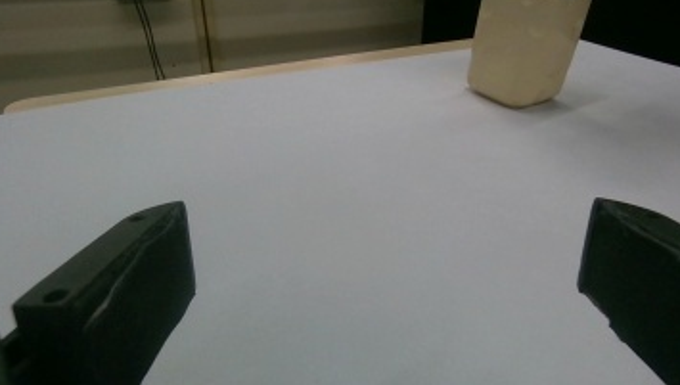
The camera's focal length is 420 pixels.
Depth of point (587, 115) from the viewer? Roughly 16.4 in.
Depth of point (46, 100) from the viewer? Roughly 17.8 in.
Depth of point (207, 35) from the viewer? Roughly 57.4 in.
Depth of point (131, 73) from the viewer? Roughly 54.0 in.
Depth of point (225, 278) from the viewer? Roughly 8.7 in.
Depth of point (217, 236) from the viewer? Roughly 9.8 in.
